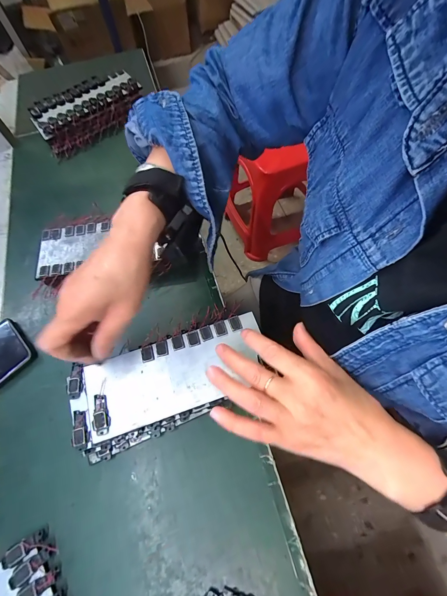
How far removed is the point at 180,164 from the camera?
0.258 metres

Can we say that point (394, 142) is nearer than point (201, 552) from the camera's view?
Yes

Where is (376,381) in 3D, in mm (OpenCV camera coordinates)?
(143, 78, 256)

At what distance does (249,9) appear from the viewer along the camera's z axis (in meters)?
1.973

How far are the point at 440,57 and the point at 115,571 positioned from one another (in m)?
0.470

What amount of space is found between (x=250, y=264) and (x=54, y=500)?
3.463ft

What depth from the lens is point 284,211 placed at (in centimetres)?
137.0

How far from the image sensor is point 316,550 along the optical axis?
2.647ft

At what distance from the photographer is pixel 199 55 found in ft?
7.155

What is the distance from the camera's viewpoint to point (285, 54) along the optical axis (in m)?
0.229

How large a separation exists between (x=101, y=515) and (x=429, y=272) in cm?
37.2

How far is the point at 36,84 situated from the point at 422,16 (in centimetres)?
87.7

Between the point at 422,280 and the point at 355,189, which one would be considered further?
the point at 355,189

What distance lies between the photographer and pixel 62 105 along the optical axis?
51.6cm

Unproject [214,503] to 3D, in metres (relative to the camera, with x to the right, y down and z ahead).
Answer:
(-0.010, 0.213, 0.284)

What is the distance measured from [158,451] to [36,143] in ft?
1.948

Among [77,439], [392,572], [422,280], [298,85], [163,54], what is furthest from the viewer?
[163,54]

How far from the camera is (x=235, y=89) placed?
0.923ft

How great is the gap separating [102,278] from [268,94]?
0.228 m

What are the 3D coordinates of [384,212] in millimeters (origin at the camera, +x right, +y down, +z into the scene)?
(122, -65, 208)

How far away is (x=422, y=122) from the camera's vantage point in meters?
0.154

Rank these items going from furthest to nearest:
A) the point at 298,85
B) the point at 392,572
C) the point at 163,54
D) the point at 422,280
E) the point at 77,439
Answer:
1. the point at 163,54
2. the point at 392,572
3. the point at 77,439
4. the point at 298,85
5. the point at 422,280

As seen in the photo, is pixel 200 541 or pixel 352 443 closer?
pixel 352 443
